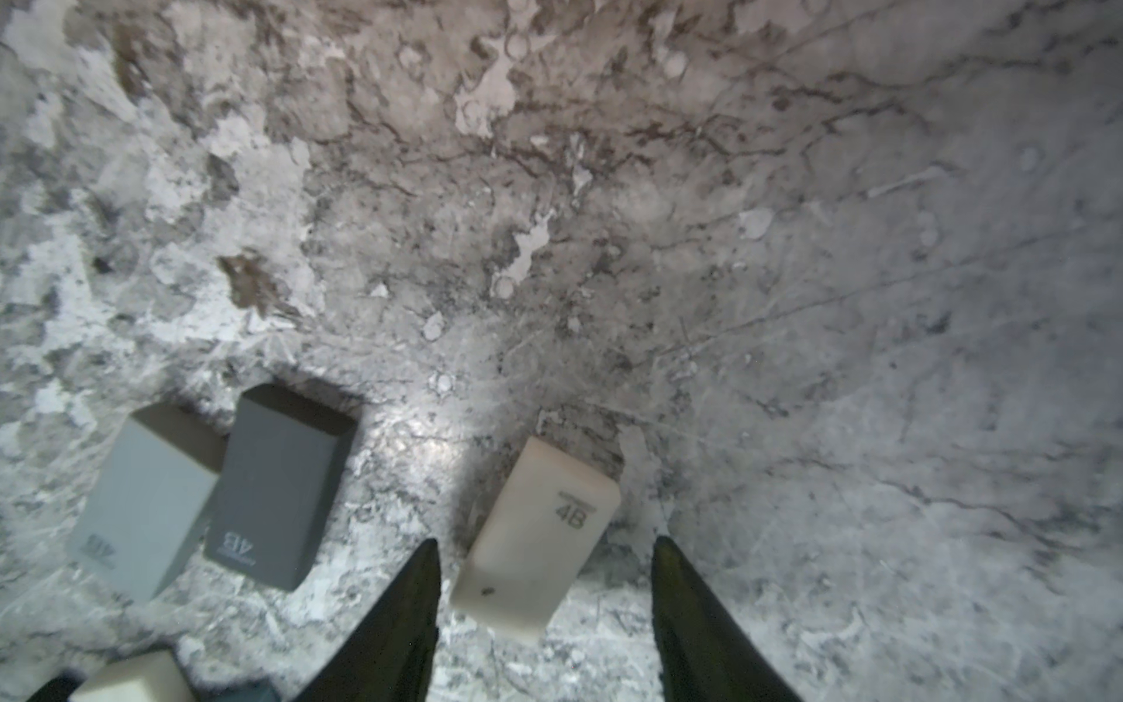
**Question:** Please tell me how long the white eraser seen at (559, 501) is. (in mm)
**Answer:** 46 mm

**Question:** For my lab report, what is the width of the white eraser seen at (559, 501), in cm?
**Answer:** 2.5 cm

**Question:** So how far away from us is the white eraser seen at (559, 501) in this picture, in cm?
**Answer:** 9.1 cm

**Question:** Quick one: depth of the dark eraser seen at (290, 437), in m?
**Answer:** 0.091 m

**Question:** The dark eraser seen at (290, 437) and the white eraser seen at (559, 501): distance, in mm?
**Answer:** 64 mm

